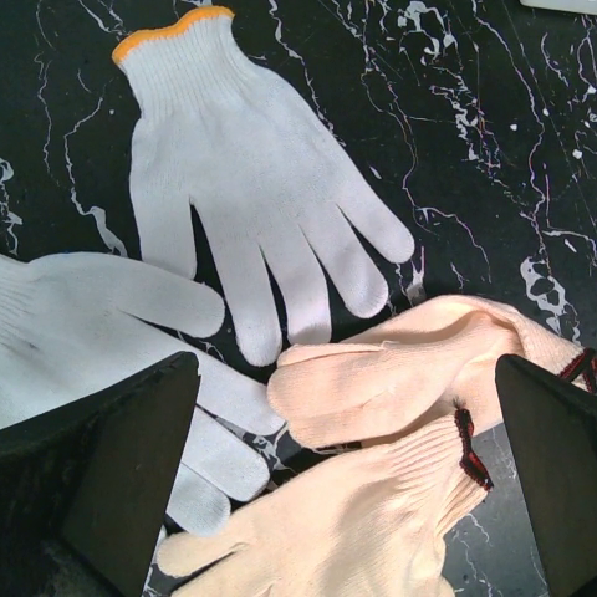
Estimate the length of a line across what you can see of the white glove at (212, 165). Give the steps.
Physical size ≈ 20.3 cm
Endpoints: (118, 47), (329, 311)
Apparent size = √((329 − 118)² + (311 − 47)²) = 338 px
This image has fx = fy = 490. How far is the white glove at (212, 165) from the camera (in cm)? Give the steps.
Depth = focal length × physical size / apparent size = 490 × 20.3 / 338 = 29.4 cm
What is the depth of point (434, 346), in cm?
27.8
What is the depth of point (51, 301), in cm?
27.5
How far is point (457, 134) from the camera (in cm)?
32.4
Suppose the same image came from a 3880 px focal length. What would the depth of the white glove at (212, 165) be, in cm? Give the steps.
Depth = focal length × physical size / apparent size = 3880 × 20.3 / 338 = 233.0 cm
